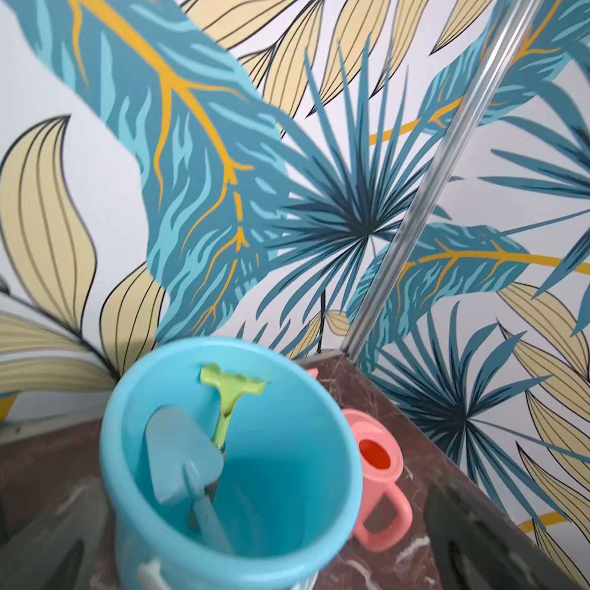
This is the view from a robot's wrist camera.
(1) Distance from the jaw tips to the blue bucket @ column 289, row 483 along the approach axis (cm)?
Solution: 18.0 cm.
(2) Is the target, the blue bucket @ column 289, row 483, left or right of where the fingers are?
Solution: Right.
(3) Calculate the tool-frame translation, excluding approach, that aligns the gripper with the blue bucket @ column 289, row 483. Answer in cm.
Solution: Right 2.8 cm; down 24.5 cm.
